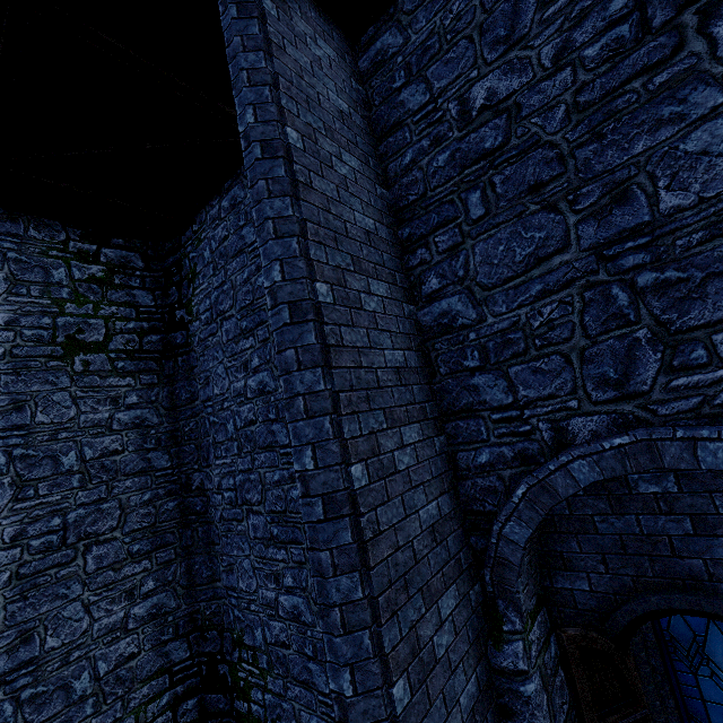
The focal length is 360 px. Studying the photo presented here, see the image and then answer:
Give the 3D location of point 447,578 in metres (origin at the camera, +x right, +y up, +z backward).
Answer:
(0.79, -1.99, -3.31)

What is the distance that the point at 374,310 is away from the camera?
3545mm

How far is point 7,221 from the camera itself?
21.4 feet

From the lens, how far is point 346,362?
118 inches

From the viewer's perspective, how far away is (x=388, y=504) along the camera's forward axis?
294 centimetres

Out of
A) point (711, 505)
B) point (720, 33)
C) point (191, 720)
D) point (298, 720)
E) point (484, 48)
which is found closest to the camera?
point (720, 33)

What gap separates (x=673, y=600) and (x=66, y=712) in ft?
27.2

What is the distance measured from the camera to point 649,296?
2877 millimetres

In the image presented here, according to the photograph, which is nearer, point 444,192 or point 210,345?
point 444,192

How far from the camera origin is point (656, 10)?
9.39 feet

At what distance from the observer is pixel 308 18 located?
13.4 feet

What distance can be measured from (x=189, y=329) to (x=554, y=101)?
23.8 ft

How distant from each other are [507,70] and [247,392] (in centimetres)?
560

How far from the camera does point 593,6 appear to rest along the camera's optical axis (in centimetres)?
313

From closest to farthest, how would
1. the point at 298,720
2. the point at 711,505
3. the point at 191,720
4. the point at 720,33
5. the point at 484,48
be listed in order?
the point at 720,33, the point at 711,505, the point at 484,48, the point at 298,720, the point at 191,720

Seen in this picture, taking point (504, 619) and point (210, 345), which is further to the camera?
point (210, 345)

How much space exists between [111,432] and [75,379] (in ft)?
3.82

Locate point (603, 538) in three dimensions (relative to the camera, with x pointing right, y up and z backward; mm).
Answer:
(2419, -1765, -3609)

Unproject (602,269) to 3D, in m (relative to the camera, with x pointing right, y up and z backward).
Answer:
(2.05, 0.78, -3.07)

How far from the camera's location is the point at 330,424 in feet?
9.03

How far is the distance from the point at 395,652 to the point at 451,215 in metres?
3.99

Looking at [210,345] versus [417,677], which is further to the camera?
[210,345]

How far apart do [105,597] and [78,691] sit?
126 cm
